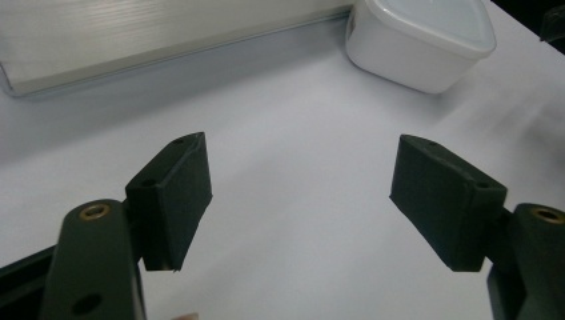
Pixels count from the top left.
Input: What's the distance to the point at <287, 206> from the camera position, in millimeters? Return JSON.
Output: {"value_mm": 197}
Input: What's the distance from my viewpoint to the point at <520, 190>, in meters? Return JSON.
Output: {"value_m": 0.267}
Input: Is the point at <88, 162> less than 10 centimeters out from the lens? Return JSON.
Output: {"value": false}
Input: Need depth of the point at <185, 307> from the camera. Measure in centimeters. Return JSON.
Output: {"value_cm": 15.1}
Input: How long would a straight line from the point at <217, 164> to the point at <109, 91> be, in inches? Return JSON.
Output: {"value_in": 3.7}
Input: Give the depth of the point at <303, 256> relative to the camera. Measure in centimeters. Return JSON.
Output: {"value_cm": 18.1}
